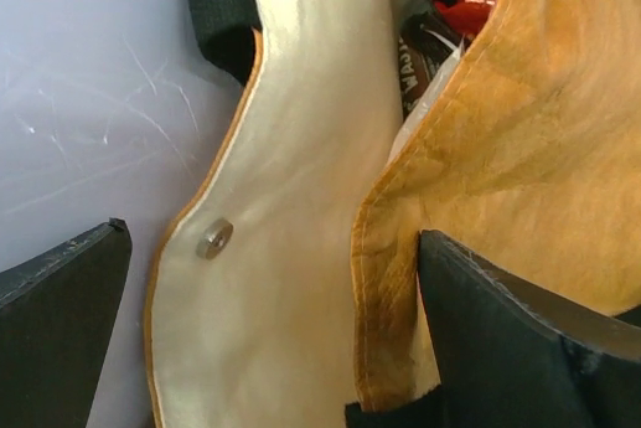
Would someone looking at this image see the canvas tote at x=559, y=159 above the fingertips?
yes
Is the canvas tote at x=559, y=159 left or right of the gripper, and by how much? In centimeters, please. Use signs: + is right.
9.4
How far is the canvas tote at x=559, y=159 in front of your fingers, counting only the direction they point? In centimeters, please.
3.5
